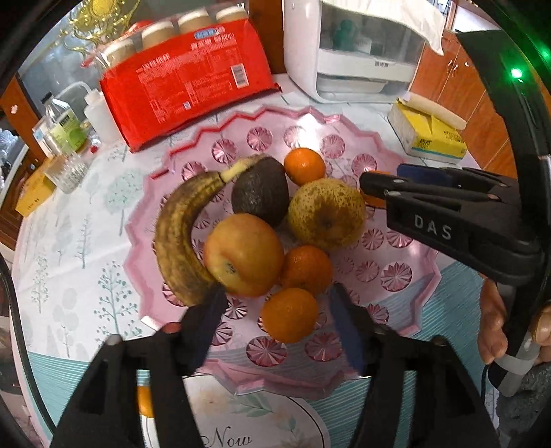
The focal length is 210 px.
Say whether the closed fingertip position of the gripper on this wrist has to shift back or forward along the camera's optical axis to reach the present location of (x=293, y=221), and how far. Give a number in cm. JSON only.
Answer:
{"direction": "forward", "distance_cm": 4.9}

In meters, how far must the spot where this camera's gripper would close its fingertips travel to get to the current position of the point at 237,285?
0.03

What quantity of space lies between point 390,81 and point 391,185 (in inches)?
13.92

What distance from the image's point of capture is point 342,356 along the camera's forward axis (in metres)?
0.12

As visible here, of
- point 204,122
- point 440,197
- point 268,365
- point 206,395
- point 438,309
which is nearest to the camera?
point 440,197

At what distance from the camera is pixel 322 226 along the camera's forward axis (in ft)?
0.55

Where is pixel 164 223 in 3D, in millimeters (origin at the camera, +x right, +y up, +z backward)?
(-87, 8, -152)

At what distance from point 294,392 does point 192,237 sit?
0.16 meters

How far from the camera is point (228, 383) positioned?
4.13 inches

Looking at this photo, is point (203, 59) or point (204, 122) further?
point (204, 122)

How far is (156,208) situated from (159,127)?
0.608ft

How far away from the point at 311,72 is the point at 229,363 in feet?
1.27

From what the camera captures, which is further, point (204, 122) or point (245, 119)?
point (204, 122)

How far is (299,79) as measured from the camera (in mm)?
317

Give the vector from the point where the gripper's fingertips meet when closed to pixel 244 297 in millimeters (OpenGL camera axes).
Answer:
(-22, -13, -22)

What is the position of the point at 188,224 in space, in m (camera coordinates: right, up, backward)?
(-0.069, 0.007, -0.161)

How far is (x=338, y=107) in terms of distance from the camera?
327 millimetres

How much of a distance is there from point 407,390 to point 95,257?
417mm

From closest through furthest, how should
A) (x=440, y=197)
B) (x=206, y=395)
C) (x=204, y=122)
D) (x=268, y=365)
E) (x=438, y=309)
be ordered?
(x=440, y=197), (x=268, y=365), (x=206, y=395), (x=438, y=309), (x=204, y=122)

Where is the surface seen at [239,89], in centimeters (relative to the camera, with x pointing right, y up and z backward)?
(-5.8, 24.3, -29.5)

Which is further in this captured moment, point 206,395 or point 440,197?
point 206,395

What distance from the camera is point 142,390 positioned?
13.3cm

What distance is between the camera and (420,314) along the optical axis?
0.389 feet

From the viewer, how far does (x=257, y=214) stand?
0.605ft

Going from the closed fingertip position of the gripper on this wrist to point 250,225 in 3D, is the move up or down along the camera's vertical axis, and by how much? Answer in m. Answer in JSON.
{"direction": "up", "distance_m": 0.041}

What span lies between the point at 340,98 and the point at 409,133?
0.478ft

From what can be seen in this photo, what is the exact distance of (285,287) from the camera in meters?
0.17
